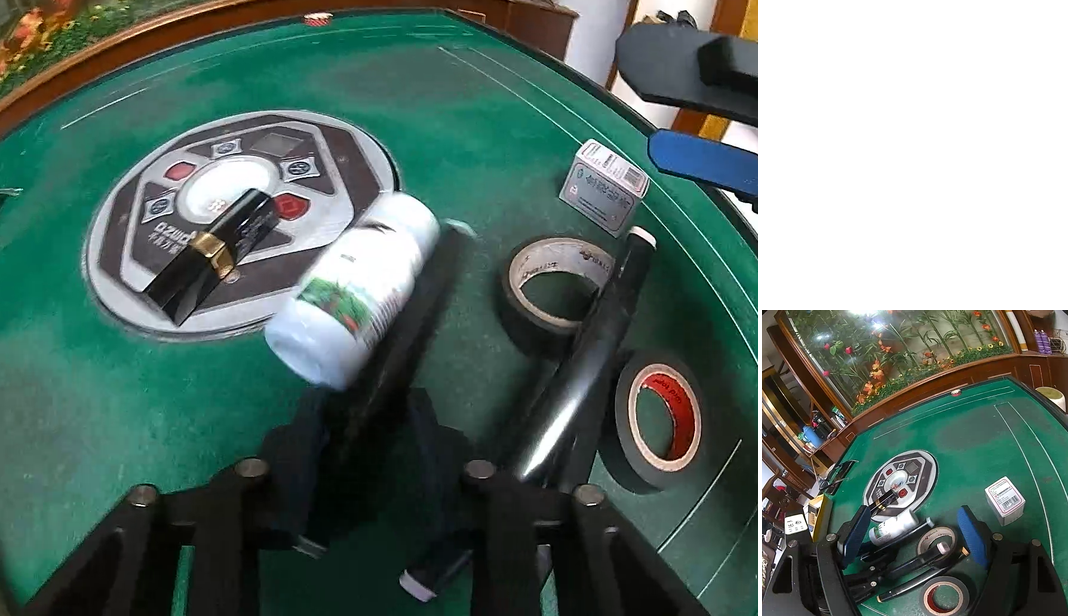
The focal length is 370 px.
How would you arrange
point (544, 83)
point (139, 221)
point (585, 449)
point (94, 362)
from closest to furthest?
1. point (585, 449)
2. point (94, 362)
3. point (139, 221)
4. point (544, 83)

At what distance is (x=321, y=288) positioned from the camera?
0.365 feet

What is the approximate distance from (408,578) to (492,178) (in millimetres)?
208

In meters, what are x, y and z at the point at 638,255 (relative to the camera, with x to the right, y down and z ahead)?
(0.094, -0.018, 0.107)

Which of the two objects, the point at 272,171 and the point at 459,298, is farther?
the point at 272,171

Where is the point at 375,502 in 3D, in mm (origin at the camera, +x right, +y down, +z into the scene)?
(-1, 66, 112)

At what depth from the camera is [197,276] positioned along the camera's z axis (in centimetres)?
14.3

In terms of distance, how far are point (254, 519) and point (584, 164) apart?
8.62 inches

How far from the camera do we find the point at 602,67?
1047 mm

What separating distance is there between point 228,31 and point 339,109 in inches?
13.33

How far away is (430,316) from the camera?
5.18 inches

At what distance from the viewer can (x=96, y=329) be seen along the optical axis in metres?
0.141

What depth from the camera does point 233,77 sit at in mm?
294

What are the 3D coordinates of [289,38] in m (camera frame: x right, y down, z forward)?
(-0.110, -0.345, 0.366)

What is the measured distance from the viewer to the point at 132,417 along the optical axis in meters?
0.121

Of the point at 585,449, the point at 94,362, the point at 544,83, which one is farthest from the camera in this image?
the point at 544,83

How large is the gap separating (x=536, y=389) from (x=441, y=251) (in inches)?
2.70

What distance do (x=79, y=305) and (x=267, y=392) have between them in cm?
12.2

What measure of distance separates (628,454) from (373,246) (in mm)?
125

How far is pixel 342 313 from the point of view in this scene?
0.358 feet

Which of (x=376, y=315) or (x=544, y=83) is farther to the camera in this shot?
(x=544, y=83)

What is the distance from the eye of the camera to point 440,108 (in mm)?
258

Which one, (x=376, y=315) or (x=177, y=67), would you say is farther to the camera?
(x=177, y=67)
